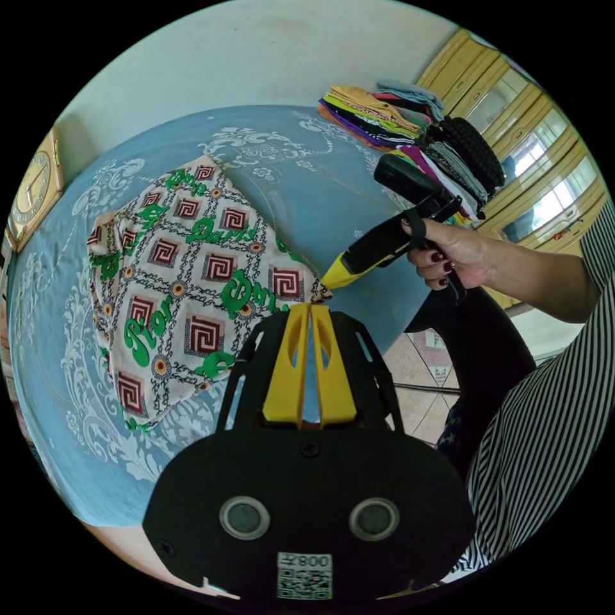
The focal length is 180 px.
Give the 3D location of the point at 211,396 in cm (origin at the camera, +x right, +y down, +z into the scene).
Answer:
(-15.3, 13.0, 23.8)

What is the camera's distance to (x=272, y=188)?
33.5cm

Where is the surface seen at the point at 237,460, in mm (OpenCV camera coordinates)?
(-22, 46, 42)

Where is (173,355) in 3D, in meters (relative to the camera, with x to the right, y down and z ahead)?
(-0.191, 0.060, 0.205)

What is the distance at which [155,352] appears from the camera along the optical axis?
195 mm

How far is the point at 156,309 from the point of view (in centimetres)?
20.7

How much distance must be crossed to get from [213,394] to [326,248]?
32.5cm

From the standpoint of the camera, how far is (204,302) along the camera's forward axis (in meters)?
0.23

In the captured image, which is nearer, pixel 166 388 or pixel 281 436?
pixel 281 436

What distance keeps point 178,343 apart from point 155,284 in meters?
0.10

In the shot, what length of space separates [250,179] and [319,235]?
221mm

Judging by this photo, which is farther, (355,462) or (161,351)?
(161,351)

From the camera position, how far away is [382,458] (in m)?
0.04

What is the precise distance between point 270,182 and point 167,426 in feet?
1.67

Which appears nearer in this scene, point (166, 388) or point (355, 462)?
point (355, 462)

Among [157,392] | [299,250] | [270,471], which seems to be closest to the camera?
[270,471]

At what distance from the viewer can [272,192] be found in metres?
0.34

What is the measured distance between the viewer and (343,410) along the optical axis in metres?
0.06

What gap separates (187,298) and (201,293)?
0.077 ft

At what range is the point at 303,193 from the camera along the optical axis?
34.3 centimetres

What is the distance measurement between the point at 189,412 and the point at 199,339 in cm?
12.6

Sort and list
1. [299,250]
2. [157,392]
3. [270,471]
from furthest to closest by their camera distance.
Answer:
1. [299,250]
2. [157,392]
3. [270,471]

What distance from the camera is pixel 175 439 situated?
194 millimetres
